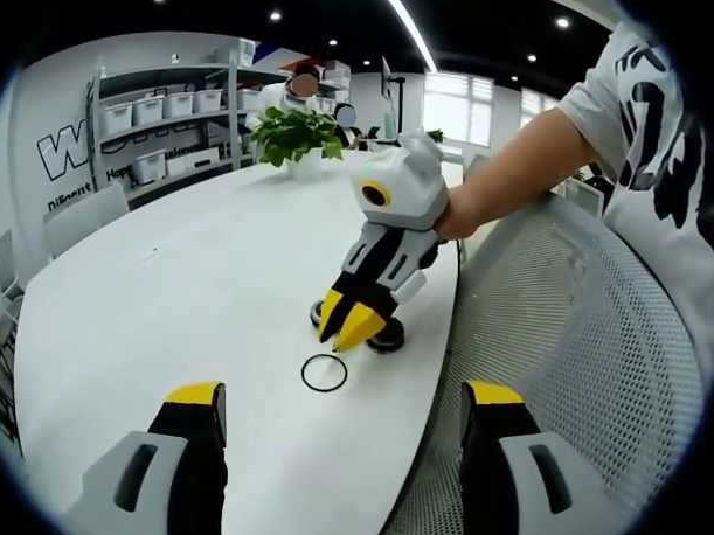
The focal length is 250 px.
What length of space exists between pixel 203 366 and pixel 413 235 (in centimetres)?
25.3

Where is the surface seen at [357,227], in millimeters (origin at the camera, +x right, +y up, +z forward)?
(0, 85, 520)

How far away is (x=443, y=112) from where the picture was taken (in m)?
4.28

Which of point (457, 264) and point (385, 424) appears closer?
point (385, 424)

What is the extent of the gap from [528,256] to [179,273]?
0.54 m

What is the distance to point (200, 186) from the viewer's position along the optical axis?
983 mm

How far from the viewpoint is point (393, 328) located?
0.830ft

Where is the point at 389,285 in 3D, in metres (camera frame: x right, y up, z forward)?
(0.027, -0.015, 0.204)

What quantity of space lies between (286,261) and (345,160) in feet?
3.85

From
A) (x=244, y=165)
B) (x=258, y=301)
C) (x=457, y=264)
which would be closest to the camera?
(x=258, y=301)

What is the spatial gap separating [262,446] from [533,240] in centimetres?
36.4

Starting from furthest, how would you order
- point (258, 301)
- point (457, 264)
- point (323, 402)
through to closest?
point (457, 264), point (258, 301), point (323, 402)

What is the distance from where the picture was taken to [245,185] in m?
0.90

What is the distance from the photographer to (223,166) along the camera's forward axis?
8.089ft

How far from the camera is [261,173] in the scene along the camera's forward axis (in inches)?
43.62

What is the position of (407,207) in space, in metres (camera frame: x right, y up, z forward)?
(0.041, 0.049, 0.196)

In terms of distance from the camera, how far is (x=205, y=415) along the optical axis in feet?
0.22

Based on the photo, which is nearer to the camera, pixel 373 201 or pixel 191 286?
pixel 373 201

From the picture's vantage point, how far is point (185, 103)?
56.71 inches

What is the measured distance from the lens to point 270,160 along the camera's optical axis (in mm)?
840

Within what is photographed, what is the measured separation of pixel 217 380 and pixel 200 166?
2578 mm

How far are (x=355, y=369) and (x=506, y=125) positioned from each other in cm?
568.5

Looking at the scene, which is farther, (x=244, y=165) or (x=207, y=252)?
(x=244, y=165)
